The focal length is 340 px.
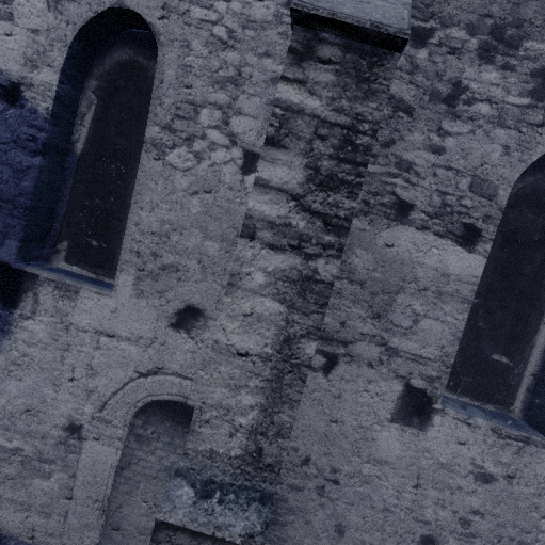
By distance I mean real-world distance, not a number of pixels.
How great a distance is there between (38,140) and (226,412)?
3.17 meters

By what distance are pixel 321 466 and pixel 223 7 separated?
14.5 feet

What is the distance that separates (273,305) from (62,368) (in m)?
2.70

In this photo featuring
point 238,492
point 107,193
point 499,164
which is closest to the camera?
point 238,492

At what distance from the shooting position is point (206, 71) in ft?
10.5

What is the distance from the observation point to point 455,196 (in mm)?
3040

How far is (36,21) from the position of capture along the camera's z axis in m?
3.33

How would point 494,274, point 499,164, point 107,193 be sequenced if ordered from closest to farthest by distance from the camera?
1. point 499,164
2. point 494,274
3. point 107,193

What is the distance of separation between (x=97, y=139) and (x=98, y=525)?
4006mm

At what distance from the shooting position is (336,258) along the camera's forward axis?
2003mm

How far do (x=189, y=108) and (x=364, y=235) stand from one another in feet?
6.62

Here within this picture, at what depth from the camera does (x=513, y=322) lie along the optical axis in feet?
11.2

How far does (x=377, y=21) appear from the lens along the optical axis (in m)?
1.88

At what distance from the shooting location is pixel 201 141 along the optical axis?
3.25 m

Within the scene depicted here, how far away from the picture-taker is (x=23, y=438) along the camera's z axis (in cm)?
364

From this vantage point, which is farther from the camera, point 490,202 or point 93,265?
point 93,265

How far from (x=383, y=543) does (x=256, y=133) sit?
4.18m

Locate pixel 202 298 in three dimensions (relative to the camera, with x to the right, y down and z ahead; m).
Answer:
(-0.67, 0.25, 3.35)

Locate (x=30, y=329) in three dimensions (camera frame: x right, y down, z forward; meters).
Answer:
(-2.40, 0.56, 3.55)

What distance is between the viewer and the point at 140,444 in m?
3.52

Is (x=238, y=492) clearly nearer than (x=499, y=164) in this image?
Yes

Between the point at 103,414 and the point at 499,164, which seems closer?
the point at 499,164

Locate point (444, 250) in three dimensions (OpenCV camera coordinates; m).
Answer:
(1.60, -0.21, 3.08)
